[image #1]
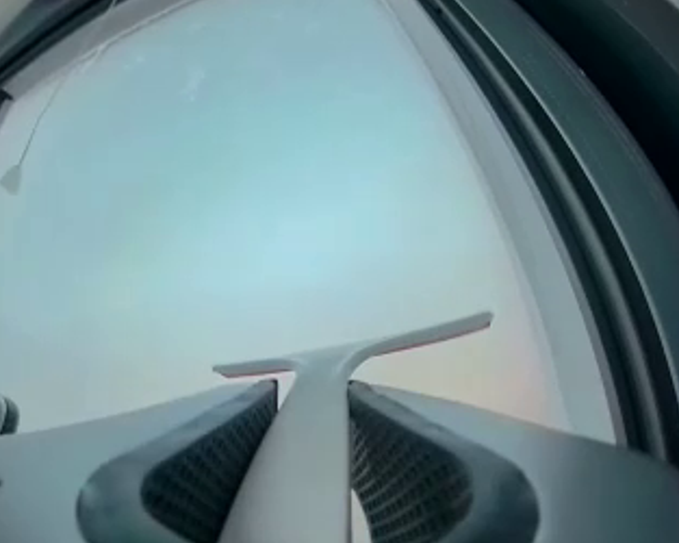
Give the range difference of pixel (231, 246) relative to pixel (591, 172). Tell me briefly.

by 12.3 cm

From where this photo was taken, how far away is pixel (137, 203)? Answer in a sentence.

The depth is 26.7 cm.

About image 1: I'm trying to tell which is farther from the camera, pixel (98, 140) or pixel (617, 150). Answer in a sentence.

Pixel (98, 140) is further away.

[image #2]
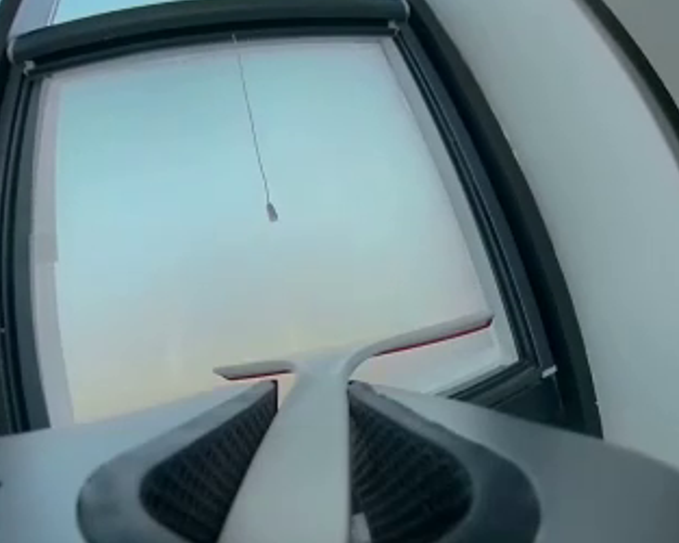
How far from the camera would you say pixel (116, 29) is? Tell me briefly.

Maybe 42.3 cm.

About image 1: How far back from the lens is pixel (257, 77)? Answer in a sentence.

Its depth is about 28.9 cm.

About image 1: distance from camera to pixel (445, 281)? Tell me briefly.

Roughly 19.2 cm from the viewpoint.

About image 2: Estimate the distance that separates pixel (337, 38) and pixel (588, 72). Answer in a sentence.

My estimate is 52.9 cm.

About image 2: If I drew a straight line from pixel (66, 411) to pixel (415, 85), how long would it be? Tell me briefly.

86.9 cm or so.

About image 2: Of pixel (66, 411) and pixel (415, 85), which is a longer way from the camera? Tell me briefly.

Pixel (415, 85), by depth.

